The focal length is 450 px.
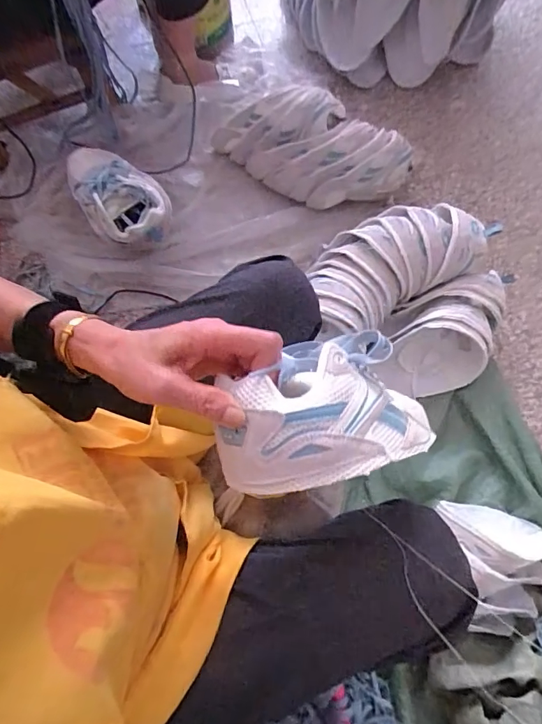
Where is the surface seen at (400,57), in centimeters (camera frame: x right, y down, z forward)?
(29.8, -70.2, 104.4)

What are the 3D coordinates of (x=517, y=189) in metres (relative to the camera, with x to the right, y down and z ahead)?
(0.559, -0.390, 1.027)

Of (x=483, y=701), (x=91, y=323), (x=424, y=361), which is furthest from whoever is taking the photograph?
(x=424, y=361)

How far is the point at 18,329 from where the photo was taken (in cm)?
34.3

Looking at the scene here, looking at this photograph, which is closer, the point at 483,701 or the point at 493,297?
the point at 483,701

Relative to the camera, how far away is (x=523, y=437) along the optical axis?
85.6cm

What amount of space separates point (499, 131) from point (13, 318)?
115.8cm

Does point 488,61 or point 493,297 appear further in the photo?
point 488,61

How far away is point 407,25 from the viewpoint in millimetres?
979

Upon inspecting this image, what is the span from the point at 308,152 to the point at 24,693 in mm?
918

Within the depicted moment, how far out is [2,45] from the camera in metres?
0.793

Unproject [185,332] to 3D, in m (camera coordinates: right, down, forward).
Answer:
(-0.060, -0.020, 0.318)

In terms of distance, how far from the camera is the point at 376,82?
1.122m

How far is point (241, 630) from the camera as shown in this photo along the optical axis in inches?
14.84

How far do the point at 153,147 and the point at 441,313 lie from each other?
0.689 m

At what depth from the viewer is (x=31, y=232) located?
94.9 cm

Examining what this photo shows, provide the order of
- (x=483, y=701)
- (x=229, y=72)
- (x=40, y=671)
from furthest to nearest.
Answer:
(x=229, y=72), (x=483, y=701), (x=40, y=671)

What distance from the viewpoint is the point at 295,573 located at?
0.401 meters

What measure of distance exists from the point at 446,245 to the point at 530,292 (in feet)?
0.940

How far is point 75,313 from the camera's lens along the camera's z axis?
35.0cm

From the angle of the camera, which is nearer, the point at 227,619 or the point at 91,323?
the point at 91,323

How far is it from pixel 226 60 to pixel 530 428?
3.276ft

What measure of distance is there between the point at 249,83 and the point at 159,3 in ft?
0.744
